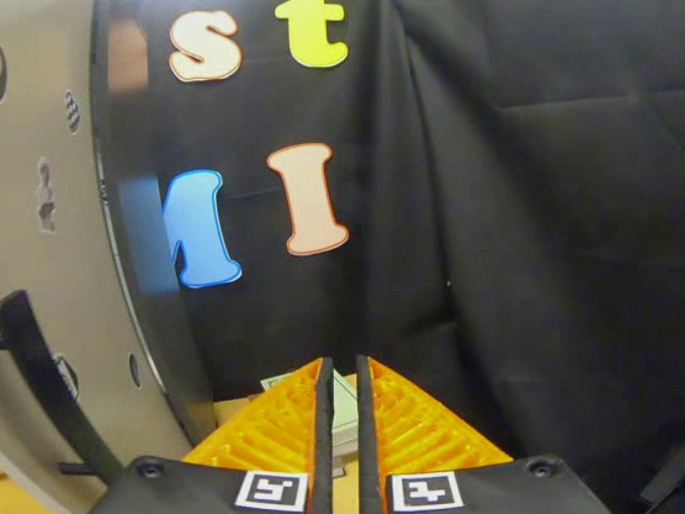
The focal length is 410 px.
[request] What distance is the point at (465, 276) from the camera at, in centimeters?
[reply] about 92.1 cm
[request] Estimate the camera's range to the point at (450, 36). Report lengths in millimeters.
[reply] about 779 mm
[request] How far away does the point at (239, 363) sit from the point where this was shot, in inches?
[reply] about 33.5 in
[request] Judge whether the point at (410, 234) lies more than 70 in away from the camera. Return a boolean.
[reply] false
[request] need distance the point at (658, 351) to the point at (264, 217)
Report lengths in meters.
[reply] about 0.886 m
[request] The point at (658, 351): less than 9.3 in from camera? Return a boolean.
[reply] false
